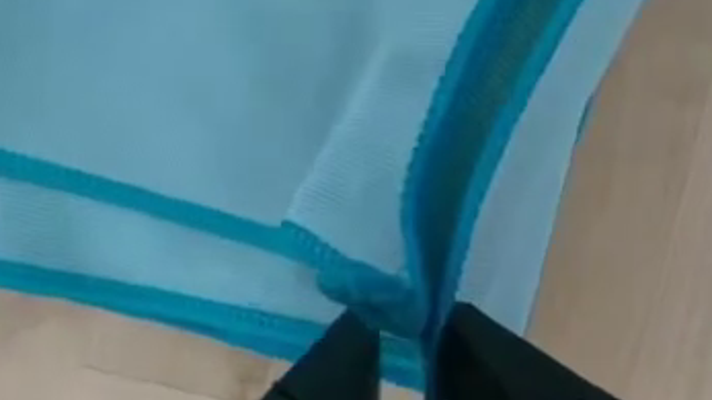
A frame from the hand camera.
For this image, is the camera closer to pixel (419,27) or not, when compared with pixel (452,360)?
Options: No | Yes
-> No
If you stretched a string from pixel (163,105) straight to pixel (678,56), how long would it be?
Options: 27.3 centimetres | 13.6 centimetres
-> 13.6 centimetres
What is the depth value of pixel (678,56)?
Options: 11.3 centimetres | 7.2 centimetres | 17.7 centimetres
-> 17.7 centimetres
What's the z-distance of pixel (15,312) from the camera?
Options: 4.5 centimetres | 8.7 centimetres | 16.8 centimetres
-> 16.8 centimetres
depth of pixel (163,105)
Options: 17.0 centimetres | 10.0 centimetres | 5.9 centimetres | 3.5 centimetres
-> 17.0 centimetres
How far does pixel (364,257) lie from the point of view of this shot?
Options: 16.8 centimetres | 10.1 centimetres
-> 16.8 centimetres
